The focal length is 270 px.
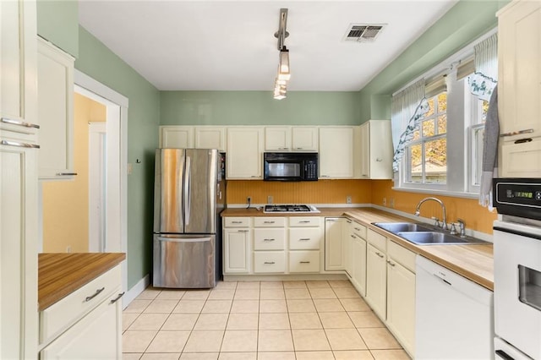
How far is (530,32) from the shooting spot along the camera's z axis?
1.08 meters

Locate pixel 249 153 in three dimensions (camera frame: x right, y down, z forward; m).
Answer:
(-0.29, -0.38, 3.81)

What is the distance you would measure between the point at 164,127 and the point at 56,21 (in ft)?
7.99

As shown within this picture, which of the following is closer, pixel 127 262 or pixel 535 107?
pixel 535 107

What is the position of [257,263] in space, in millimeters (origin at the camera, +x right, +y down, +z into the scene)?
(-170, 1079, 3498)

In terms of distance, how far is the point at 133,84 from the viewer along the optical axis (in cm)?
309

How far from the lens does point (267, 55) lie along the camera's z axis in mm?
2725

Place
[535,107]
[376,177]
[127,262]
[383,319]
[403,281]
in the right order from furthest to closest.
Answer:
[376,177], [127,262], [383,319], [403,281], [535,107]

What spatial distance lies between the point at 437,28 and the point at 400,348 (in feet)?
8.43

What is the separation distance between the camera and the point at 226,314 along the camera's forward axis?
8.86 feet

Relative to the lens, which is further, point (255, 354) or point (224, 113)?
point (224, 113)

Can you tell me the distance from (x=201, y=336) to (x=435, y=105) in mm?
3139

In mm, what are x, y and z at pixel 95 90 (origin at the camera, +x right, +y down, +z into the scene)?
(-1538, -793, 2377)

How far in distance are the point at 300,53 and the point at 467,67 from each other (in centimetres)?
144

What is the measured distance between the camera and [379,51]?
2658 millimetres

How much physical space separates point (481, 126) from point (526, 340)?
5.53ft

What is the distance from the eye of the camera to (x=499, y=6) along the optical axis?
57.6 inches

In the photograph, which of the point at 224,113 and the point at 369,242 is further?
the point at 224,113

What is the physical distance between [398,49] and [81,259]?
10.1ft

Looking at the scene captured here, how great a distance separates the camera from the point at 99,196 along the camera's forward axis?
11.9 feet

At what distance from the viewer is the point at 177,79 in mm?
3422

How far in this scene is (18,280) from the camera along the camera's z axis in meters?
0.83

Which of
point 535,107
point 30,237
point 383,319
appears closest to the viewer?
point 30,237
